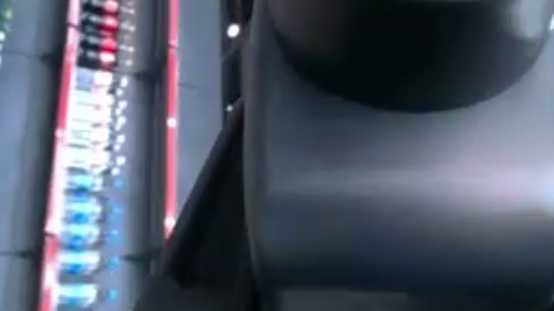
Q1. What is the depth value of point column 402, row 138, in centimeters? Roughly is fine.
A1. 6

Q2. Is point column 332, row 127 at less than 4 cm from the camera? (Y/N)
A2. N

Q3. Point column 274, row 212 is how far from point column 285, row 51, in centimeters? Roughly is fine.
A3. 2

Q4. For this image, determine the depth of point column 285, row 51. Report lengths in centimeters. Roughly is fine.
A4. 7

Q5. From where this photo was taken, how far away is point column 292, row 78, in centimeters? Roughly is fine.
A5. 7

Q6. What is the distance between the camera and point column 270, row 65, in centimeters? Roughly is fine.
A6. 7

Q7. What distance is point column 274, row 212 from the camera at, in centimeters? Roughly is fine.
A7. 6

